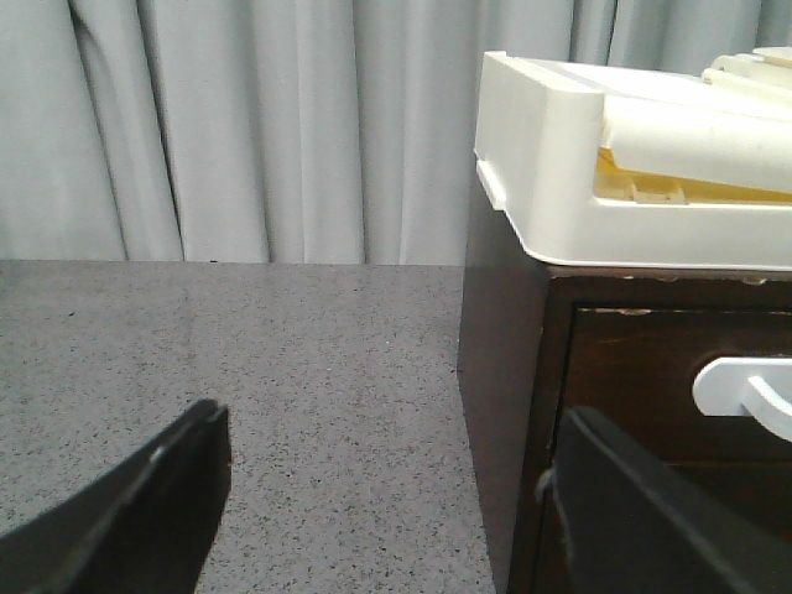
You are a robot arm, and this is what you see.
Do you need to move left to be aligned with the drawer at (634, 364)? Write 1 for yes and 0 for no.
0
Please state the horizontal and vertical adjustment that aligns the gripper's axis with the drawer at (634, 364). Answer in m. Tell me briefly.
It's 0.105 m right and 0.059 m down.
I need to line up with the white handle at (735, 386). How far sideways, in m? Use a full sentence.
Lining my fingers up with the white handle at (735, 386) takes a sideways move of 0.148 m right.
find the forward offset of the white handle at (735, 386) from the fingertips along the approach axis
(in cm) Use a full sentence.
The approach depth from the fingertips to the white handle at (735, 386) is about 13.2 cm.
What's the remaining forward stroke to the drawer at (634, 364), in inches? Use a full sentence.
Measured along the approach axis, the fingertips are short of the drawer at (634, 364) by 5.4 in.
